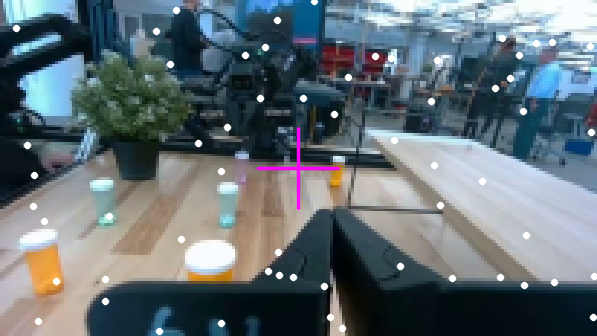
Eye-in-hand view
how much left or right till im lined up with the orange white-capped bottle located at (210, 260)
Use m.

0.093 m to the left

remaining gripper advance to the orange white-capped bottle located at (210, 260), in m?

0.126 m

